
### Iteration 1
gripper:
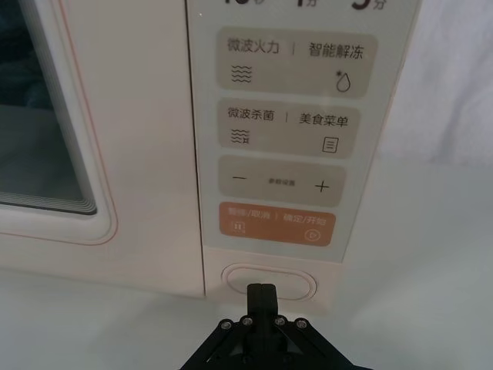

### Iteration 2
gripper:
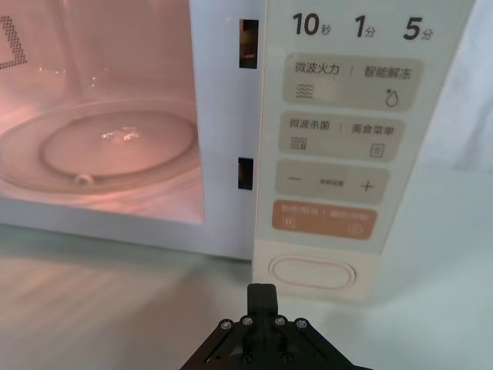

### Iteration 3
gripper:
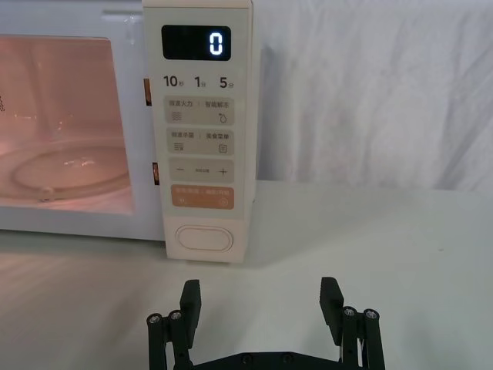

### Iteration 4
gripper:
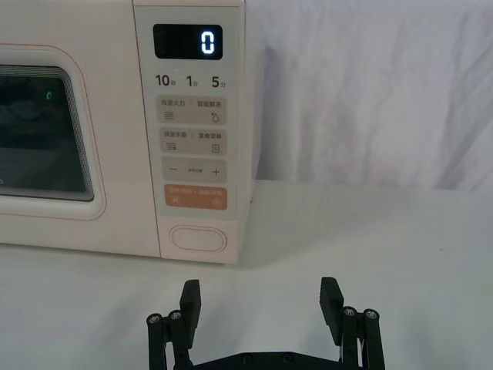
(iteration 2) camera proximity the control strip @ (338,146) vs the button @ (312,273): the control strip
